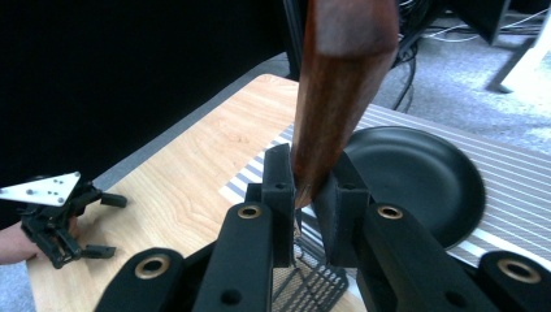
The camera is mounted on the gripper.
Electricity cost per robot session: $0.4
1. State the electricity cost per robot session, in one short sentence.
The electricity cost is $0.4 per robot session.
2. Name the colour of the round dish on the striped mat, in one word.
Black
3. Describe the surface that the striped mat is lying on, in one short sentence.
The mat is on a light wooden tabletop.
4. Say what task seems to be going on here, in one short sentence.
A gripper is holding a utensil by its wooden handle above a table.
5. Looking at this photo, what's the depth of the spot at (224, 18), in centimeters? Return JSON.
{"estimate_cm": 89.6}
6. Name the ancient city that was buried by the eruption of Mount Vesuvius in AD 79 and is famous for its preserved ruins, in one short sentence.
The city was Pompeii.
